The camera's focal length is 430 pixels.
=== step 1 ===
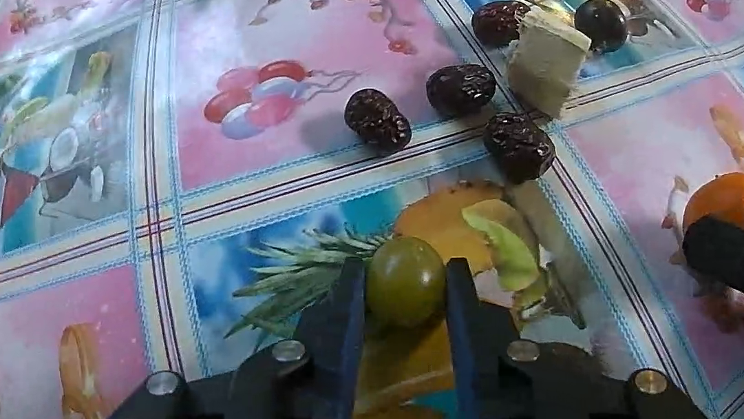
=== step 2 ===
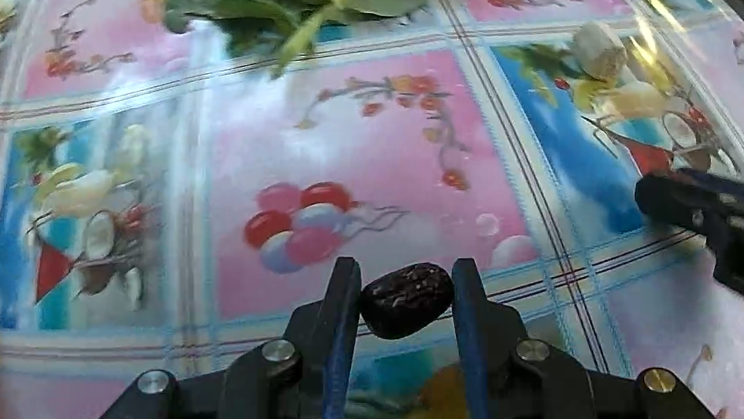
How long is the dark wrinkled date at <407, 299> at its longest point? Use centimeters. 2.6cm end to end.
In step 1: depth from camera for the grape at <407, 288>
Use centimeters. About 10.5cm from the camera.
